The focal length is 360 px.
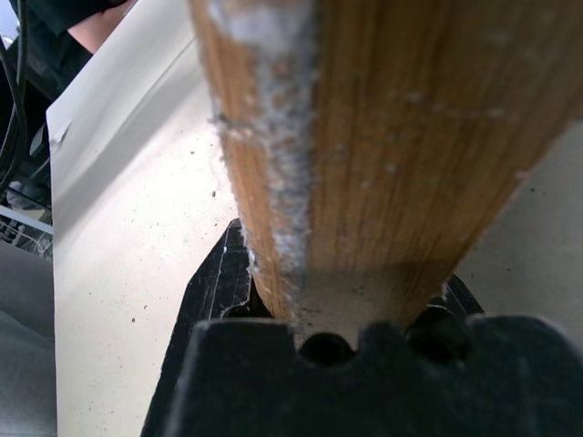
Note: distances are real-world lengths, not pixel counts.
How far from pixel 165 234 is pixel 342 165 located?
17.5 centimetres

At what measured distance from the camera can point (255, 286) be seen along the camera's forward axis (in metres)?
0.069

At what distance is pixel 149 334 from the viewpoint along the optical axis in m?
0.176

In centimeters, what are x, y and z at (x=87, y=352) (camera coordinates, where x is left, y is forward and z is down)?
(11.2, 20.0, 7.6)

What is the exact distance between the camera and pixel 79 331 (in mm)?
214

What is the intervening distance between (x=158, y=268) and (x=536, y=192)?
17.3 cm

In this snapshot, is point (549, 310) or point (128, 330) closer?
point (549, 310)

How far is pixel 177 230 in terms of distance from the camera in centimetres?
20.1

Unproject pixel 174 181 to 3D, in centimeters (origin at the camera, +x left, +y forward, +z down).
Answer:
(7.1, 22.8, -2.3)

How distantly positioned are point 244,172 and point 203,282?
27 mm

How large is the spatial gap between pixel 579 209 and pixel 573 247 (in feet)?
0.039

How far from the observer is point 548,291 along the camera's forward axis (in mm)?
92

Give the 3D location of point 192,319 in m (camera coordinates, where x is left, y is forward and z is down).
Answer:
(0.017, 0.065, 0.018)

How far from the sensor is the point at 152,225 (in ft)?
0.718

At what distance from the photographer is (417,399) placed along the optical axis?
0.048 metres

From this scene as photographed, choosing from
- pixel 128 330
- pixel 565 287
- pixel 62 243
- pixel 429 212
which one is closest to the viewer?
pixel 429 212

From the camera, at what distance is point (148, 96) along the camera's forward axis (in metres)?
0.322

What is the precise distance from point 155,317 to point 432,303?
0.145 metres

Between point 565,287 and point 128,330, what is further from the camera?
point 128,330

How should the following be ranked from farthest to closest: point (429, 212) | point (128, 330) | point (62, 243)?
point (62, 243) > point (128, 330) > point (429, 212)

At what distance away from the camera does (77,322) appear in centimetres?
22.0

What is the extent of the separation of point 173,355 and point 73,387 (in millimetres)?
174

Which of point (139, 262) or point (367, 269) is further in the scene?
point (139, 262)
